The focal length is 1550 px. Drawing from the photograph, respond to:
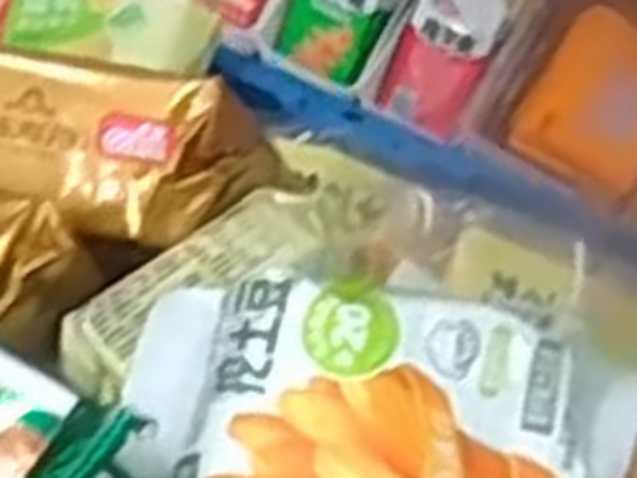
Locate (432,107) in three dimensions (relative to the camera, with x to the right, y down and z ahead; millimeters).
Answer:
(95, -109, 1285)

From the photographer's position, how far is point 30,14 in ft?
2.242

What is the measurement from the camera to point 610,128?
4.058ft

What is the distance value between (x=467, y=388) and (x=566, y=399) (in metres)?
0.034

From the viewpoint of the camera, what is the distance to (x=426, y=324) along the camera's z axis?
49.6 centimetres

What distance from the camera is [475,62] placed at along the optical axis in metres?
1.271

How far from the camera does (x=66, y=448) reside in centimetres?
45.5

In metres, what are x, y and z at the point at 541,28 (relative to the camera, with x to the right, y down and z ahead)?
(0.186, -0.176, 1.281)

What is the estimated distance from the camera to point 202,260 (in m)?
0.561

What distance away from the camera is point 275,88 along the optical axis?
2.297ft

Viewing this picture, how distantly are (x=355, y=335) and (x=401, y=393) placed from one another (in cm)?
2.3

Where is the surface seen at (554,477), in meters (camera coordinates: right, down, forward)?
(0.075, 0.075, 0.491)

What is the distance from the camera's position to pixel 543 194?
120.4 centimetres

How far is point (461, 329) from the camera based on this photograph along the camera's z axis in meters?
0.497
